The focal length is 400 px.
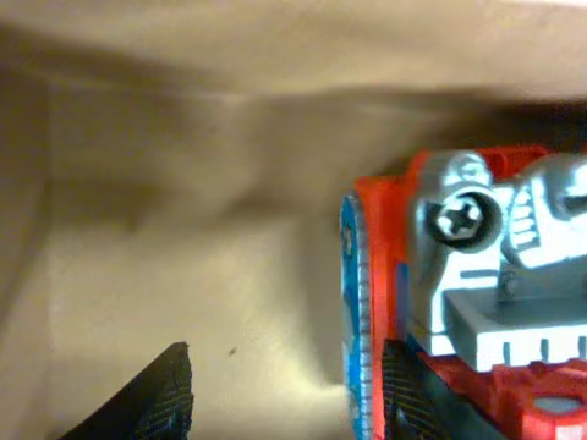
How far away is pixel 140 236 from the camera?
13.8 centimetres

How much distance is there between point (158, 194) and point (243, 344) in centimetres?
6.2

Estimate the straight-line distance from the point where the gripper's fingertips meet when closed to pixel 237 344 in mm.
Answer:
54

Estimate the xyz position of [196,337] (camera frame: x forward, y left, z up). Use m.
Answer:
(0.144, 0.036, -0.043)

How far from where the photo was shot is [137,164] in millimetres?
134

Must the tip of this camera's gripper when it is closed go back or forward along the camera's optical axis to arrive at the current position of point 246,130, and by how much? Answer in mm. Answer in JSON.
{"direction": "forward", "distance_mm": 38}

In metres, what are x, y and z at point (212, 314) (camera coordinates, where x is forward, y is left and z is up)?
(0.143, 0.030, -0.034)

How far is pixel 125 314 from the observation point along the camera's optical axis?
14.2cm

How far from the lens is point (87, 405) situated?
0.148 m

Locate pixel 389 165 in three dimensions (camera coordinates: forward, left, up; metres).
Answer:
(0.137, -0.033, 0.019)

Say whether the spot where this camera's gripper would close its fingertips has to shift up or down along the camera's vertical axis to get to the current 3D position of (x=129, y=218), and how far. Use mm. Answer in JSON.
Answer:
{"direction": "up", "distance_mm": 35}

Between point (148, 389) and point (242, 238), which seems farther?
point (242, 238)

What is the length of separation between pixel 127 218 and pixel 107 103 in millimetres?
40

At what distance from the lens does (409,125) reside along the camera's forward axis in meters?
0.135

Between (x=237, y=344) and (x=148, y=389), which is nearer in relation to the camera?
(x=148, y=389)

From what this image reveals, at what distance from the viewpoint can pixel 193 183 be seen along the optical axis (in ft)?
0.446

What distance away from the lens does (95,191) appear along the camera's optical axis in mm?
135

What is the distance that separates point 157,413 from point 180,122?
0.092 m

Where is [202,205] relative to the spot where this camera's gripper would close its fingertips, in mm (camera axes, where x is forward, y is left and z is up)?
(43, 27, 39)

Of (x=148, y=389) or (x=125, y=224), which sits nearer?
(x=148, y=389)

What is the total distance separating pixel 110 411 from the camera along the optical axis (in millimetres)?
62

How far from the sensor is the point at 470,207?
8.7 centimetres

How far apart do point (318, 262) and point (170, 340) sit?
0.061m

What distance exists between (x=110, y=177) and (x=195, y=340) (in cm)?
6.6

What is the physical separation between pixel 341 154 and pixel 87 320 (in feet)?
0.360
